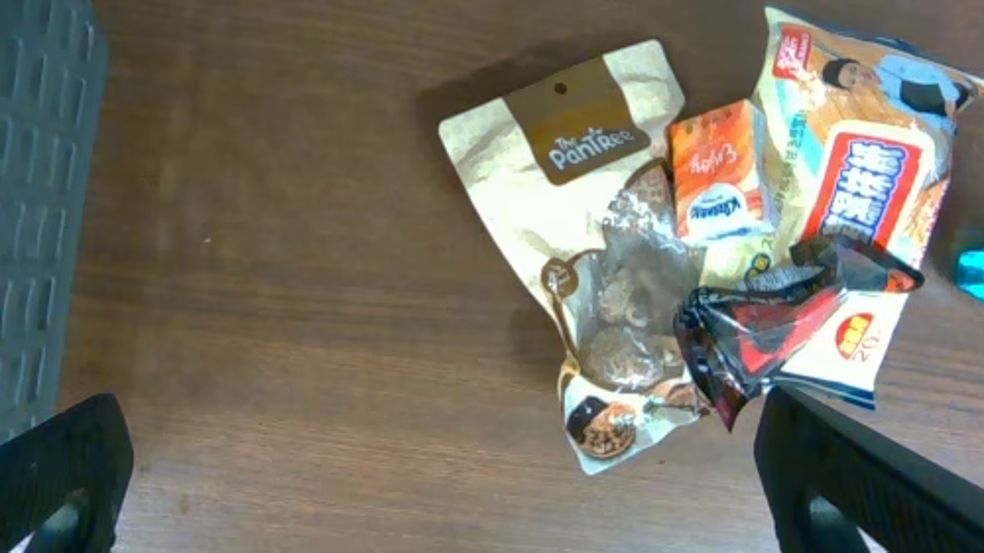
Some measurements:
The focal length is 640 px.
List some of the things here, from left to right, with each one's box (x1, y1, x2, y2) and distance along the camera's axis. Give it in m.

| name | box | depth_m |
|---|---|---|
| peanut snack bag | [439, 41, 707, 474] | 0.365 |
| orange snack packet | [671, 100, 775, 246] | 0.352 |
| black red candy wrapper | [675, 236, 923, 429] | 0.354 |

